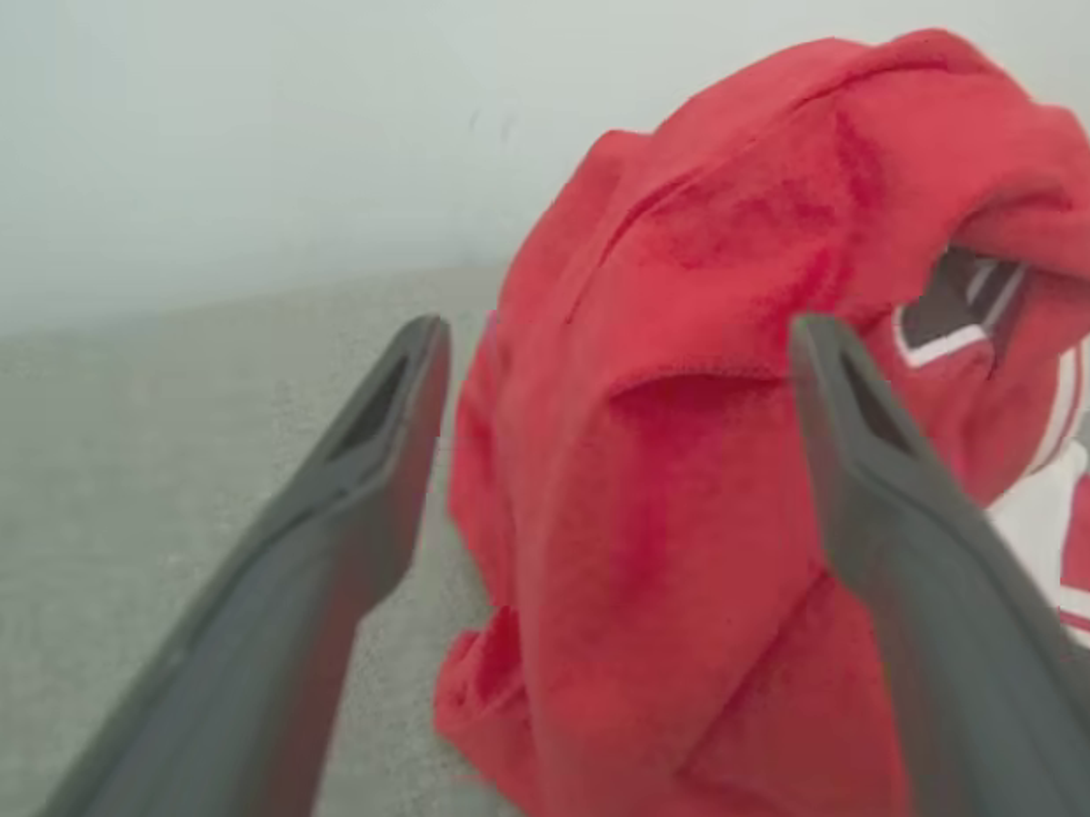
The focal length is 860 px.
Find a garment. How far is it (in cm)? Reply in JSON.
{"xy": [659, 692], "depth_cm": 15.1}
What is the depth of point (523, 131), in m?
0.557
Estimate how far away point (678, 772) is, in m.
0.163
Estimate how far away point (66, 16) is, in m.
0.437
